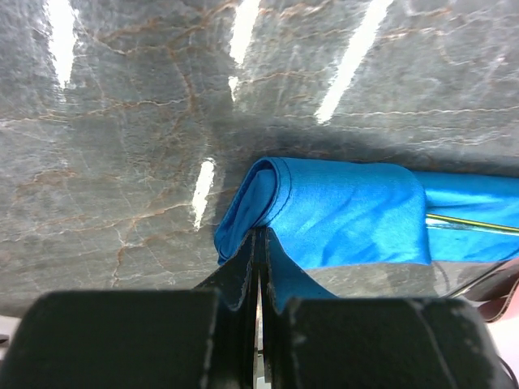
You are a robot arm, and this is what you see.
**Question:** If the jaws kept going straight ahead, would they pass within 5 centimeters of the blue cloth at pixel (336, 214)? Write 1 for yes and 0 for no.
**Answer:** 1

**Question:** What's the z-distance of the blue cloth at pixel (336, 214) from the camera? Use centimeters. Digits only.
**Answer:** 16

